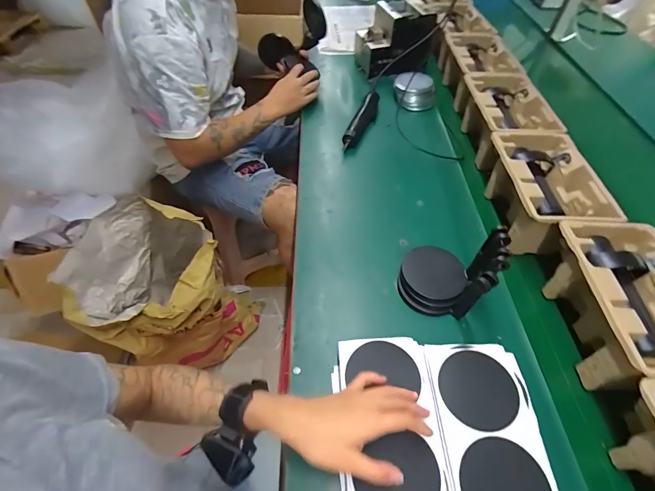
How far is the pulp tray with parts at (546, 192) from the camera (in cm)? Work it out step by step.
Edge pixels: (484, 194), (611, 195)
Physical span ≈ 23.5 cm
Apparent span = √((611 - 484)² + (195 - 194)²) = 127 px
Focal length ≈ 330 px
Depth = focal length · physical span / apparent span = 330 · 23.5 / 127 = 61.1 cm
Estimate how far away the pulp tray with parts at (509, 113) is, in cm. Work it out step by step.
Edge pixels: (476, 167), (563, 124)
Physical span ≈ 21.9 cm
Apparent span = √((563 - 476)² + (167 - 124)²) = 97 px
Depth = focal length · physical span / apparent span = 330 · 21.9 / 97 = 74.5 cm
